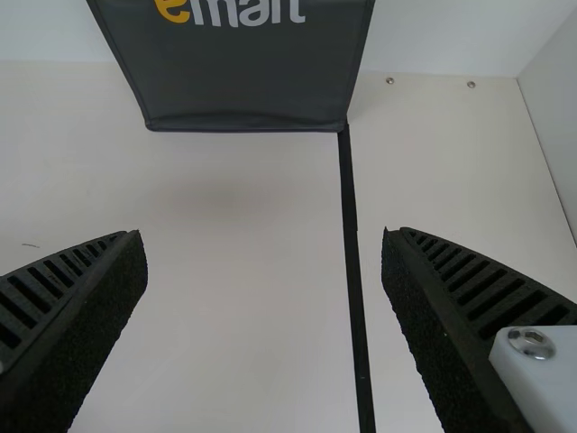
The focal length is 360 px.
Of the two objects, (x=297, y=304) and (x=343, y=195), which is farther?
(x=343, y=195)

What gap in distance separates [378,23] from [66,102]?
49.0 centimetres

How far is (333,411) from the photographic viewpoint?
38.0 centimetres

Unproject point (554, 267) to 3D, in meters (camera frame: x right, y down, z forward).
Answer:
(0.352, 0.068, 0.466)

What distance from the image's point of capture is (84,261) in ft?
0.313

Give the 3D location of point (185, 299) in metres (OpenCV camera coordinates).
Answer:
(-0.124, 0.100, 0.422)

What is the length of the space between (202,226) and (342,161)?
0.220m

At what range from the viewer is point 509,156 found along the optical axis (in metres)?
0.539

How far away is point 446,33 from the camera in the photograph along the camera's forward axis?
0.536 metres

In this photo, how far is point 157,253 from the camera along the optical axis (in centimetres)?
44.5

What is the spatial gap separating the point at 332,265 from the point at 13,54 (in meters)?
0.602

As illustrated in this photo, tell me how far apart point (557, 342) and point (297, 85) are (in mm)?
435

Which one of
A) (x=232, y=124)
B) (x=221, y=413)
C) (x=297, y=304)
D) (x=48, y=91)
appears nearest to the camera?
(x=221, y=413)

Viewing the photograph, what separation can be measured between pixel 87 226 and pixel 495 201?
0.560 metres

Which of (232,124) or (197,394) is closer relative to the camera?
(197,394)

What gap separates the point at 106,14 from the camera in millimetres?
361

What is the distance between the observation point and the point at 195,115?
0.501 metres

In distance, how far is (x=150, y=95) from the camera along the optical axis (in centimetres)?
46.9

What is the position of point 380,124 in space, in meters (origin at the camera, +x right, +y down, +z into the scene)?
(0.142, -0.144, 0.552)

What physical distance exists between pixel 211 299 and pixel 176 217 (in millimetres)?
121

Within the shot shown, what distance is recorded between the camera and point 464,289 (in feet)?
0.270

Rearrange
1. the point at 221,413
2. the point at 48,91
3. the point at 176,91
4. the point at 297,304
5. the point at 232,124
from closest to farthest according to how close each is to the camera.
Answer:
the point at 221,413 → the point at 297,304 → the point at 176,91 → the point at 232,124 → the point at 48,91

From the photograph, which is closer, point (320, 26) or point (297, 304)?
point (320, 26)
